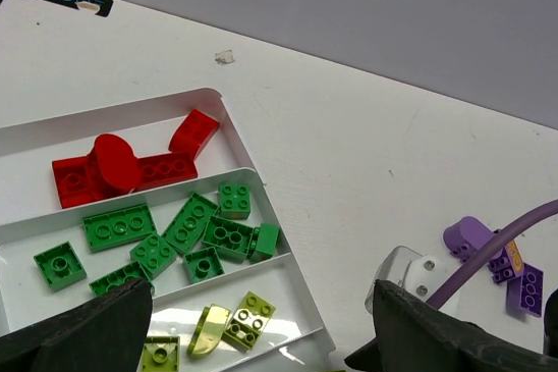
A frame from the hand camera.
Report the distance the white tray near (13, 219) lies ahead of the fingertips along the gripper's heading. 6.8 in
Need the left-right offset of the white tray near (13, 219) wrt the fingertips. Left by 9.6 in
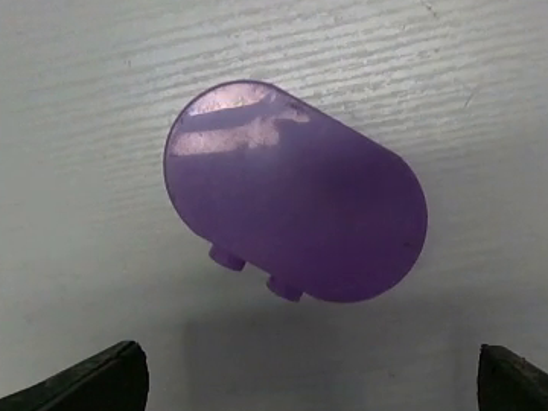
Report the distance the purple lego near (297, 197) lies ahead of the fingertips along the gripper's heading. 0.9 in
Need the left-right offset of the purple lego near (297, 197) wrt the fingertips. Left by 0.1 in
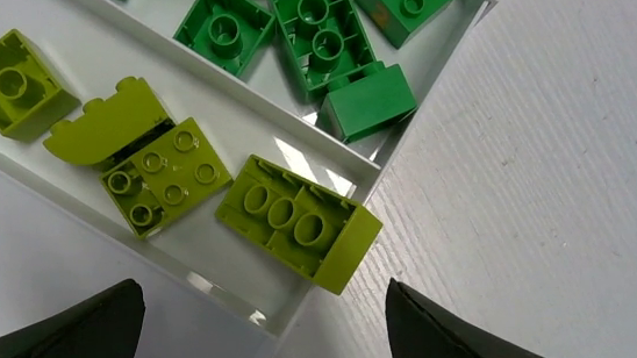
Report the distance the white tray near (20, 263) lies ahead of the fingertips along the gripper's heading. 1.6 in
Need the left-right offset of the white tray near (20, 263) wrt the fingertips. Left by 4.6 in
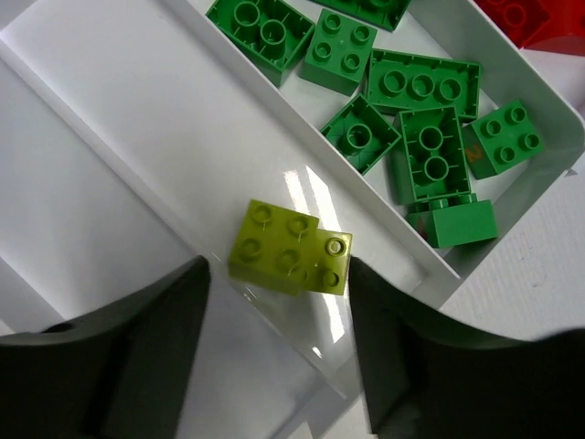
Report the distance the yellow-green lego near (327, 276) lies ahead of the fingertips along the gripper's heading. 0.4 in
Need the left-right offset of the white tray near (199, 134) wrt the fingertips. Left by 1.8 in
